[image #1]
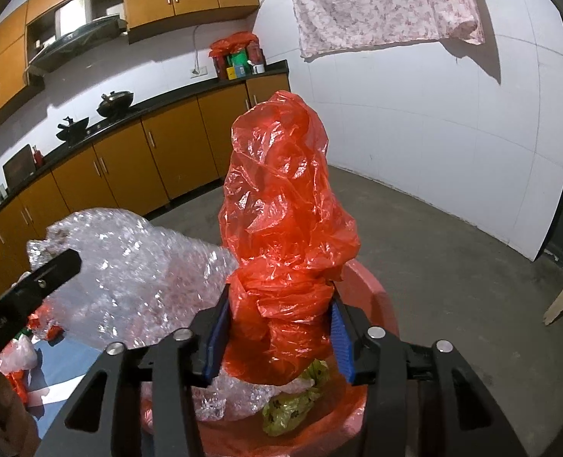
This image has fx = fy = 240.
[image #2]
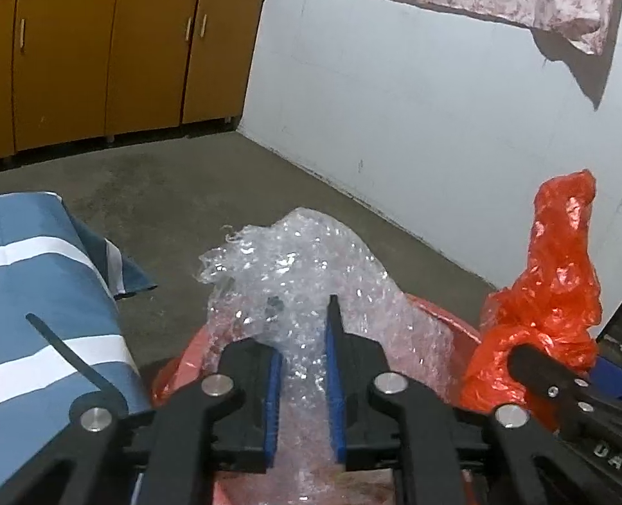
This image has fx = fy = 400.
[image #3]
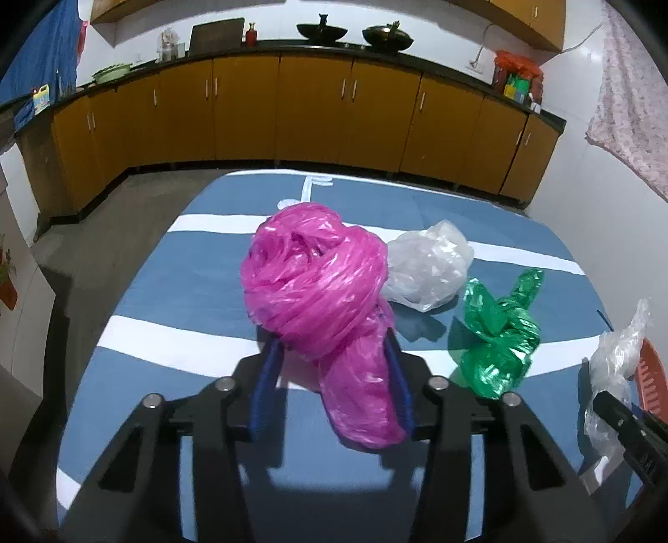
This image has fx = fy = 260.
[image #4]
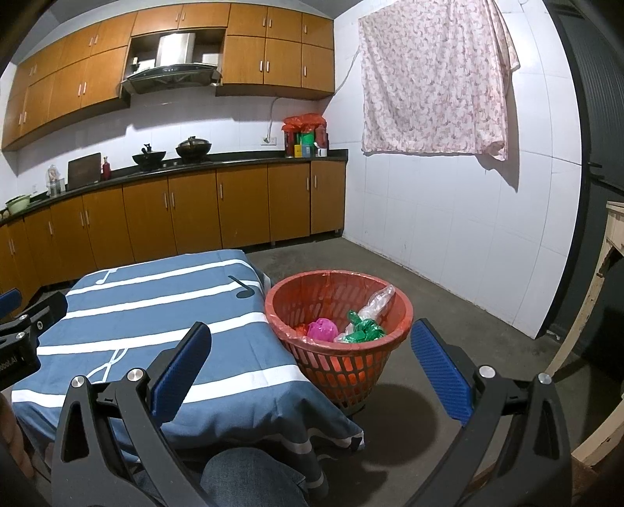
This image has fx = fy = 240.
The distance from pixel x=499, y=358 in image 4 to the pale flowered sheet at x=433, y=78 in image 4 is 1.61 m.
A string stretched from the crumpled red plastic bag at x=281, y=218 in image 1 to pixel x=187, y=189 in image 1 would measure 1.68 m.
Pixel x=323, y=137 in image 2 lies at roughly 1.63 m from the camera.
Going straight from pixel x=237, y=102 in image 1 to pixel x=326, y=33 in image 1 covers 0.79 m.
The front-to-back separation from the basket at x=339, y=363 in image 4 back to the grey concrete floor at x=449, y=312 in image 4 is 0.81 m.
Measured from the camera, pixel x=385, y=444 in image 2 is 0.07 m away.
